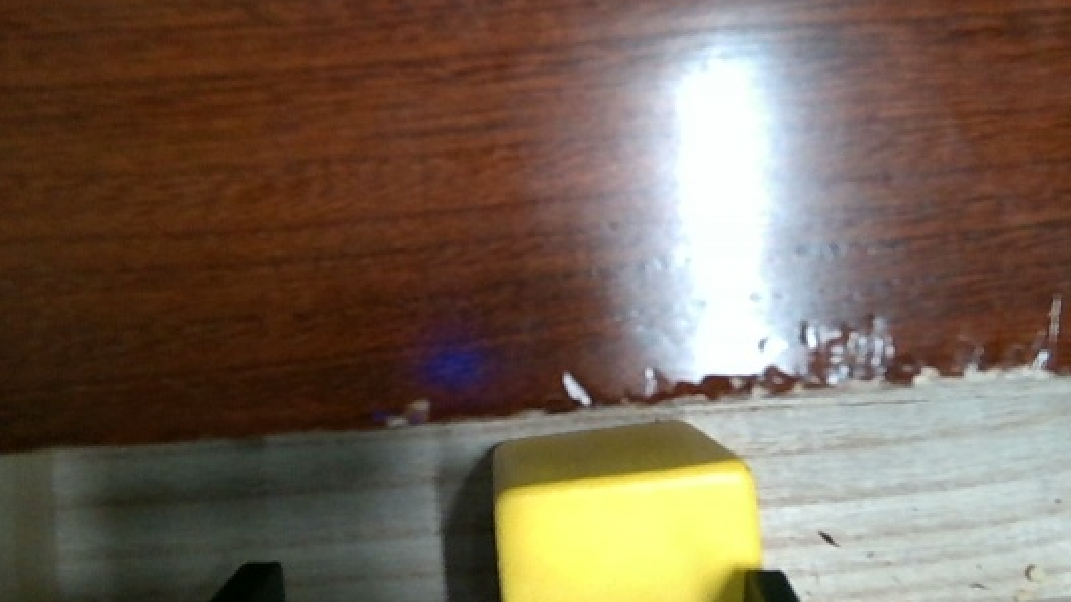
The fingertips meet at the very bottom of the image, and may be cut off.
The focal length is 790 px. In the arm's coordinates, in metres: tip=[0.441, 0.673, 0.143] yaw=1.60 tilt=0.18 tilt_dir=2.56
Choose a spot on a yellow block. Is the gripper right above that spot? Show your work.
Yellow block: at (629, 532)
Spot straight below the gripper: (521, 588)
Offset right in the picture ≈ 0.020 m
Offset up in the picture ≈ 0.017 m
Picture right, in the arm's axes = (cos(yaw), sin(yaw)) = (cos(1.60), sin(1.60)) = (-0.029, 1.000)
Picture up, in the arm's axes = (-sin(yaw), cos(yaw)) = (-1.000, -0.029)
Move = offset right * picture right + offset up * picture up = 0.020 * (-0.029, 1.000) + 0.017 * (-1.000, -0.029) = (-0.018, 0.020) m
Goal = tip + move = (0.441, 0.673) + (-0.018, 0.020) = (0.423, 0.693) m
Length of the move = sqrt((-0.018)^2 + 0.020^2) = 0.027 m
Lined up (within 0.02 m)? 0.027 >= 0.02, so no
